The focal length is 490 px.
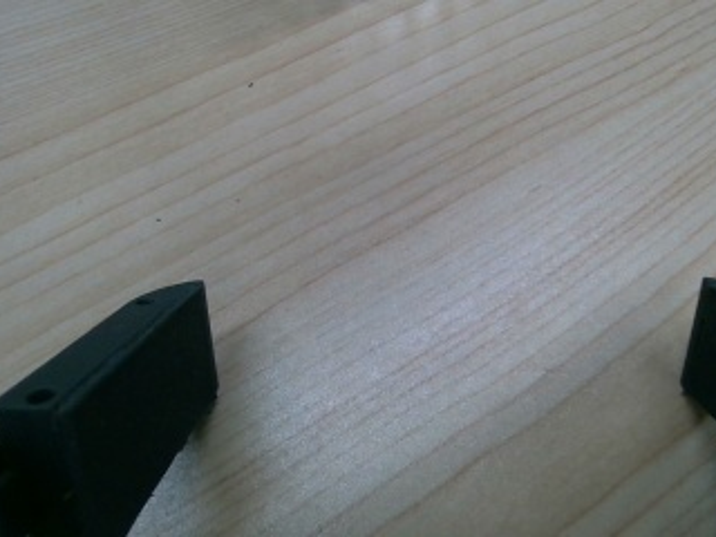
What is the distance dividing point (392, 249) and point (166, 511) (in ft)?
0.230

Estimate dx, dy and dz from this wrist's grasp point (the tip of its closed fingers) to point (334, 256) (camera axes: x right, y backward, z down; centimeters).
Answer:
(-2.4, -0.2, -1.0)

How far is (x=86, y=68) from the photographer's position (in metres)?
0.146

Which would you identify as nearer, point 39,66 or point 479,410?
point 479,410

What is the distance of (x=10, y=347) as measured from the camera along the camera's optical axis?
0.111 metres

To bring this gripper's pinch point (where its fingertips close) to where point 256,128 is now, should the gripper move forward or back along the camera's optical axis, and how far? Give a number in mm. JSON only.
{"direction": "forward", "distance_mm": 20}

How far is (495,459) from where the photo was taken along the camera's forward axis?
93 mm

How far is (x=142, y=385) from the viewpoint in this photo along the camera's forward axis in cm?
6.7

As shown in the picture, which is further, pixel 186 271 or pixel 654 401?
pixel 186 271

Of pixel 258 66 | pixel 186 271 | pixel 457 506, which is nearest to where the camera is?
pixel 457 506

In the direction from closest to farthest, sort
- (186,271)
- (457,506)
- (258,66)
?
1. (457,506)
2. (186,271)
3. (258,66)

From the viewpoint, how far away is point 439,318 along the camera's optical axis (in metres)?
0.106

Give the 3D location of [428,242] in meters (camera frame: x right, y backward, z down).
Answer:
(0.017, -0.114, -0.006)

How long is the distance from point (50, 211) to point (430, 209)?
3.70 inches

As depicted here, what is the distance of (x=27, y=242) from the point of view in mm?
122

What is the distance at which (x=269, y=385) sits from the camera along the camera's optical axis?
10.3 centimetres

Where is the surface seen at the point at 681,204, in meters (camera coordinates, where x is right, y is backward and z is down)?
(0.080, -0.113, -0.016)

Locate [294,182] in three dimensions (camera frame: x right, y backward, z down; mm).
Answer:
(-16, -124, -22)

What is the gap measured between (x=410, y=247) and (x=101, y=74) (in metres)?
0.104

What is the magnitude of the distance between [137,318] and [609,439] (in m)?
0.088

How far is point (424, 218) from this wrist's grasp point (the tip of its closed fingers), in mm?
20

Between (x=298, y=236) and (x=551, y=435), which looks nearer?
(x=551, y=435)

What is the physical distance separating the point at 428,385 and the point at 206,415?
4.6 centimetres

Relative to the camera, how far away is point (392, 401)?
0.327 feet

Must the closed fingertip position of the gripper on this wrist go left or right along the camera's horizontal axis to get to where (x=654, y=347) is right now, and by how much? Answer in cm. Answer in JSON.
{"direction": "right", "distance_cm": 4.5}

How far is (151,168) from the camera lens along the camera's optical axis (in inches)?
5.08

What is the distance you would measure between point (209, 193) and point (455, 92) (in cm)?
7.1
